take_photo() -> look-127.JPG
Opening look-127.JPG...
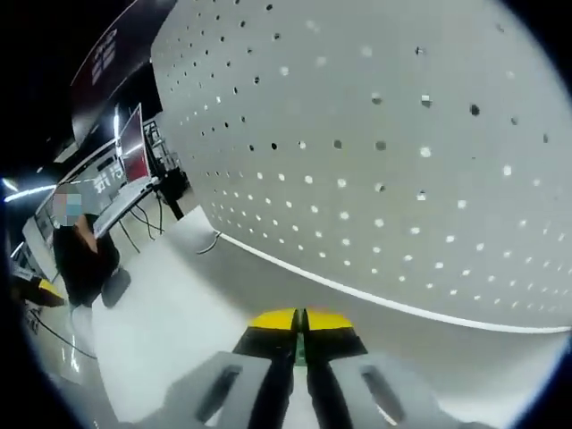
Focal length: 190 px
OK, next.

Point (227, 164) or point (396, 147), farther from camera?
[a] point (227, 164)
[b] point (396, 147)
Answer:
a
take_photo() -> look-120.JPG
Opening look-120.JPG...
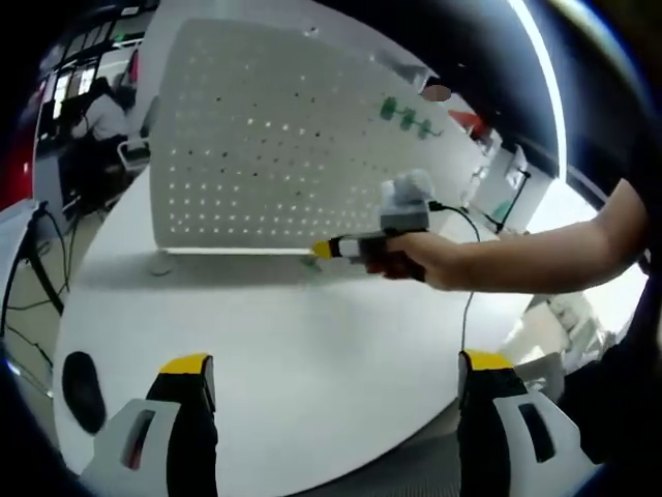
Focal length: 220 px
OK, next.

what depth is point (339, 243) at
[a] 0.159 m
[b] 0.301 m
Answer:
b
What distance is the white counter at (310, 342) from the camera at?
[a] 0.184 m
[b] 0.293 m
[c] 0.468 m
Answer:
b
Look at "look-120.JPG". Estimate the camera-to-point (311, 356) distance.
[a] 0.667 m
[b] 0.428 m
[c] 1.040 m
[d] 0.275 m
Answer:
d
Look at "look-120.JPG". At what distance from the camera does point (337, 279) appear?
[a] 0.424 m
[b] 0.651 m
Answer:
a
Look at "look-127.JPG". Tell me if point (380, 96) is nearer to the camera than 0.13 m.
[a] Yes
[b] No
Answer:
a
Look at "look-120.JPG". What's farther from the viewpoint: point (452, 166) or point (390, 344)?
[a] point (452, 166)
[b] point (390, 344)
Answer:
a
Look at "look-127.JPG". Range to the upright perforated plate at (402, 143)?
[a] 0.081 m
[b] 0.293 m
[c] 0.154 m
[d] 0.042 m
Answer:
a
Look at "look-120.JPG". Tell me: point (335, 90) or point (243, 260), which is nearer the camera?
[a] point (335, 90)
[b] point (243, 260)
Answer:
a
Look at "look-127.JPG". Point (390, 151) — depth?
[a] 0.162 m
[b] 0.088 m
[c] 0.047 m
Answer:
b
